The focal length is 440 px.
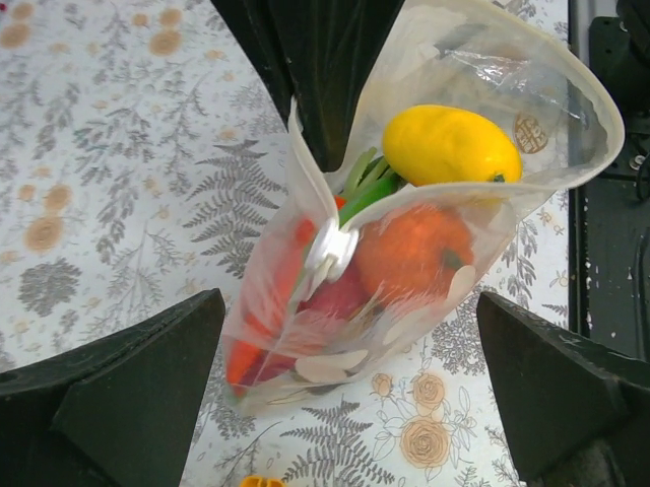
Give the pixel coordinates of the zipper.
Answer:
(491, 185)

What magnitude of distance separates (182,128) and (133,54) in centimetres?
13.4

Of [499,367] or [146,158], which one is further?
[146,158]

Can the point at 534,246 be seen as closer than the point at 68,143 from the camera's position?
Yes

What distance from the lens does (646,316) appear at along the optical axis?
1.176 feet

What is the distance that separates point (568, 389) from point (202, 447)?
35.6 cm

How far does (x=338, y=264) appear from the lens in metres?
0.115

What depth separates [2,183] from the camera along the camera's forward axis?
0.500 meters

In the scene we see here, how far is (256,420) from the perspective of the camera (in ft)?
1.232

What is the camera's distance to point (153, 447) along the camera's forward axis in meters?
0.104

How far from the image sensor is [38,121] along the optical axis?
52.4cm

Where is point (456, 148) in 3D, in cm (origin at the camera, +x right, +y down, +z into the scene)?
(7.5, -5.3, 24.2)

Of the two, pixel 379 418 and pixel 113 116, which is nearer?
pixel 379 418

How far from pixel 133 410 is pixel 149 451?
14 mm

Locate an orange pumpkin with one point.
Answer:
(414, 249)

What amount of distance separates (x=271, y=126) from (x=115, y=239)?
0.655 feet

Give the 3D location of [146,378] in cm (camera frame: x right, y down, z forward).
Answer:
(-4.0, 3.0, 10.0)

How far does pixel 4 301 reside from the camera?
0.448 meters

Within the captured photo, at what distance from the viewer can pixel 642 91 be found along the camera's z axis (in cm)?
39.2
